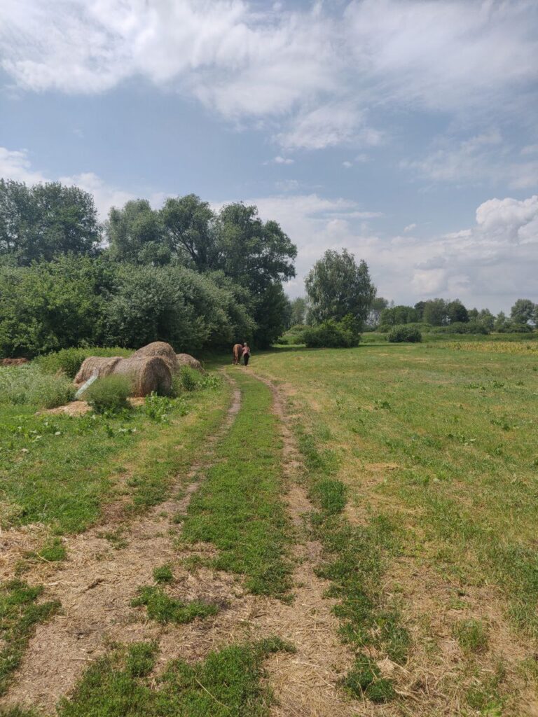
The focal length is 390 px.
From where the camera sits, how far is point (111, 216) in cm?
4572

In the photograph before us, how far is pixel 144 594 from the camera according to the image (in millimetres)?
3902

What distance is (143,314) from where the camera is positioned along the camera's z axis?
25.5 meters

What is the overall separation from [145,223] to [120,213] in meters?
4.73

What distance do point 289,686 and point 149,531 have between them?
114 inches

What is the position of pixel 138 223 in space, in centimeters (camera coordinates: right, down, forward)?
(-1431, -1477, 4306)

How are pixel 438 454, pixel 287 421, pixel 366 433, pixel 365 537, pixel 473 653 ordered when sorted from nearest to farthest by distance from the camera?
pixel 473 653 < pixel 365 537 < pixel 438 454 < pixel 366 433 < pixel 287 421

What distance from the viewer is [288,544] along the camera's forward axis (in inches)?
197

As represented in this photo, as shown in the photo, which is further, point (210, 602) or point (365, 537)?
point (365, 537)

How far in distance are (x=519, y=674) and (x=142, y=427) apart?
862 cm

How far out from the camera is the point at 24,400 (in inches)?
501

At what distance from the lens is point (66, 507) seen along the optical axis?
5.52 metres

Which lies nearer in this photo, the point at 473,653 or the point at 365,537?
the point at 473,653

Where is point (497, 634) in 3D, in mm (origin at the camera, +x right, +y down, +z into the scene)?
(2036, 2461, 3510)

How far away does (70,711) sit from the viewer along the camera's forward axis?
268cm

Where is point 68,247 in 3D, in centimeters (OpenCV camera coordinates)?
(-2803, -1551, 5491)

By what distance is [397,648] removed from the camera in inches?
131

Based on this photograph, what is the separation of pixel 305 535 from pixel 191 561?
1.56m

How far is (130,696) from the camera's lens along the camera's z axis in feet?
9.20

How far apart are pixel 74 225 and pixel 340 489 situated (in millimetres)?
60469

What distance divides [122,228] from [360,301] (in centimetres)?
3612

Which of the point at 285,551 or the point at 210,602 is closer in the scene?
the point at 210,602

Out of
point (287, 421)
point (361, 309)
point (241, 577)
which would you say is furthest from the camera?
point (361, 309)
